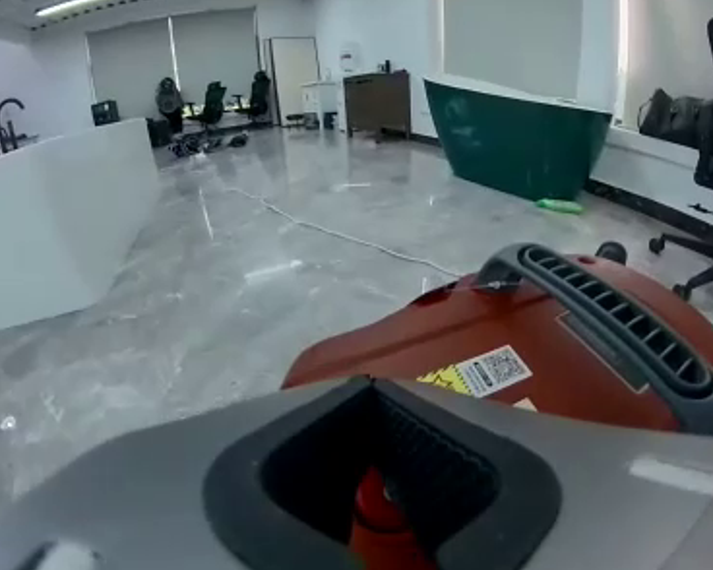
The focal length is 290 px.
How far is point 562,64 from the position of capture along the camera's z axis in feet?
4.584

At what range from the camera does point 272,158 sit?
2.554 meters

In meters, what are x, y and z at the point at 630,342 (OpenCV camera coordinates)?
(0.111, 0.028, 0.094)

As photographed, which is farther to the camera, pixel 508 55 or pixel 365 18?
pixel 365 18

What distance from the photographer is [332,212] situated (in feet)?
4.496

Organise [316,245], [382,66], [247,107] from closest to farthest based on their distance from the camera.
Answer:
[316,245] < [382,66] < [247,107]

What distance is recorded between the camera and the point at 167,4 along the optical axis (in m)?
3.308

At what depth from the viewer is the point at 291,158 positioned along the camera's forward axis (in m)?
2.473

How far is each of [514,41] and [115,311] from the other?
292.9cm

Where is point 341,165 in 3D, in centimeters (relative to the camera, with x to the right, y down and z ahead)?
(-11.8, -91.9, 213.3)

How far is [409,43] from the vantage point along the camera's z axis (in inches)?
98.87

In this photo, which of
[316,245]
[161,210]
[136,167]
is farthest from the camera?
[161,210]

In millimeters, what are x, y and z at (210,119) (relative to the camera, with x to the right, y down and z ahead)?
(-2787, -3002, 4597)

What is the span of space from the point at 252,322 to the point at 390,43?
364.2cm

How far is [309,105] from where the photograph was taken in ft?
14.925

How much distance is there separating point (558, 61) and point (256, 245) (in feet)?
7.524

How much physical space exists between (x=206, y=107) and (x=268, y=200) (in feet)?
15.247

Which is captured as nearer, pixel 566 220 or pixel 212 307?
pixel 212 307

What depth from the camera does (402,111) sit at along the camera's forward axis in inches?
112.04

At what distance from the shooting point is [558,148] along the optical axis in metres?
1.152

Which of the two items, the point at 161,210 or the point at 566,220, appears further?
the point at 161,210

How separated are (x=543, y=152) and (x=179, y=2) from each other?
6487mm

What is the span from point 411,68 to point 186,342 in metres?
3.366
